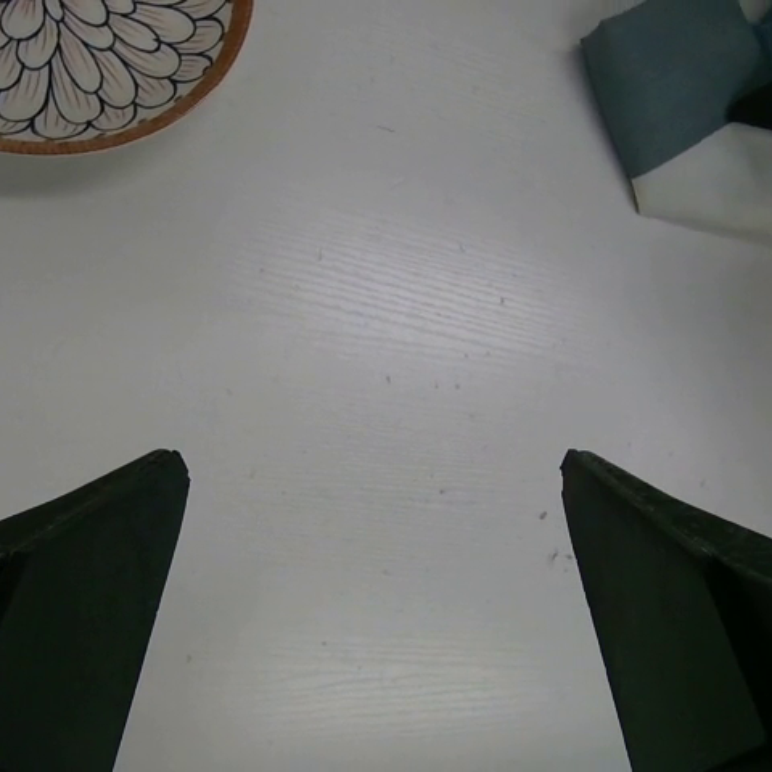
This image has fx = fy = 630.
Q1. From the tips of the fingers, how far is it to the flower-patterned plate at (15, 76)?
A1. around 28.7 centimetres

